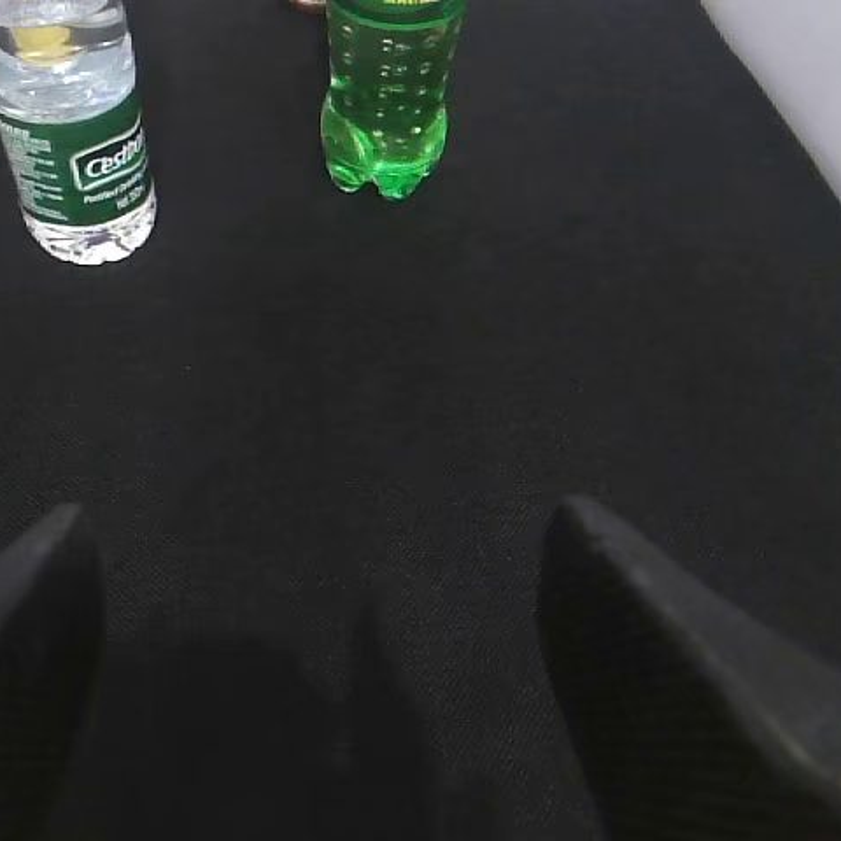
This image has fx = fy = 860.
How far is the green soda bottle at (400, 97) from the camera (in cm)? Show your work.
Actual size ~ 5.0 cm
Opposite edges: (328, 94), (443, 100)
Size in pixels = sqrt((443 - 328)**2 + (100 - 94)**2) = 115 px
Depth = focal length * actual size / size in pixels = 860 * 5.0 / 115 = 37.4 cm
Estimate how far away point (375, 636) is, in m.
0.276
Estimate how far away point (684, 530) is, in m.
0.304
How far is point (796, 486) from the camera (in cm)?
31.7
